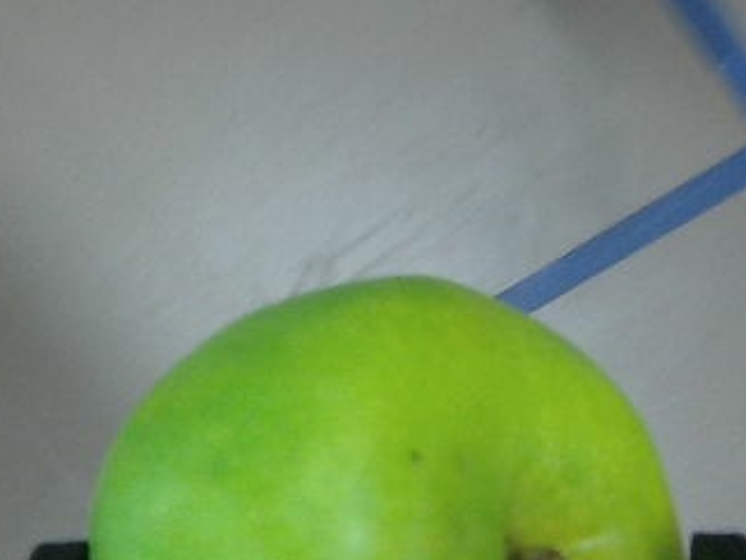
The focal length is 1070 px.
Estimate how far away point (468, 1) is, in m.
0.28
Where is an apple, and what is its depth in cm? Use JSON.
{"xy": [385, 512], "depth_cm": 12.5}
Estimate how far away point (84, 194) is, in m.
0.33
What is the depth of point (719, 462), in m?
0.31
